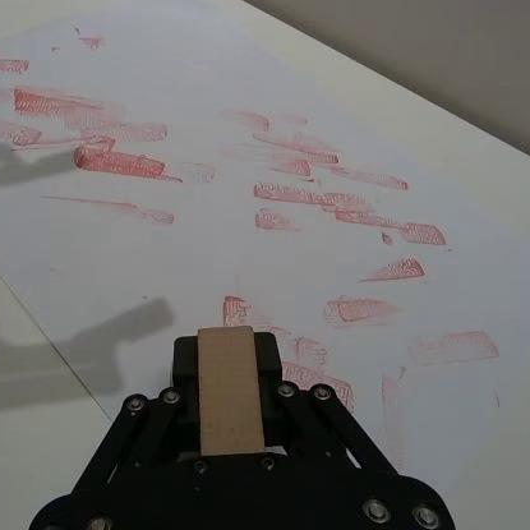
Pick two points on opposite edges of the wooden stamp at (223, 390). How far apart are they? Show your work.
Physical size ≈ 1.7 cm
Edge pixels: (198, 393), (257, 388)
Size in the image = √((257 - 198)² + (393 - 388)²) = 59 px
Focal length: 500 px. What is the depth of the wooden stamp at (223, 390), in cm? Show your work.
Depth = focal length · physical size / size in the image = 500 · 1.7 / 59 = 14.4 cm
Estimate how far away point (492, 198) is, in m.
0.248
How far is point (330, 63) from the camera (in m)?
0.283
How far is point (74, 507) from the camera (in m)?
0.101
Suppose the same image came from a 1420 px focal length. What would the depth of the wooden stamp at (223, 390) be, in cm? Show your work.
Depth = focal length · physical size / size in the image = 1420 · 1.7 / 59 = 40.9 cm
